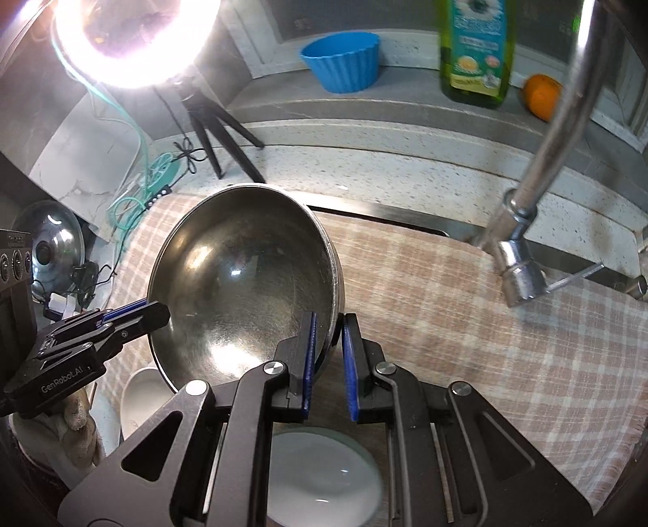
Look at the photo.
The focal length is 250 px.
**Kindly provide the distance between the checked cloth @ (466, 324) and point (272, 161). (Unit: metres)**
They're about 0.365 metres apart.

**How far away from the viewer does point (423, 189) sit in metres?**
Point (423, 189) sits about 0.296 metres away.

**Find which of the checked cloth @ (466, 324) and the chrome tap @ (523, 260) lies farther from the camera.**
The farther one is the checked cloth.

**Point (239, 173) to the large steel bowl @ (243, 268), how far in metres?**
Close to 0.292 metres.

**How long would a straight line from the chrome tap @ (523, 260) to point (518, 316) be in metres?**
roughly 0.059 metres

**how far is point (470, 297) from point (244, 166) in real life
(Unit: metres)**
Somewhere around 0.335 metres.

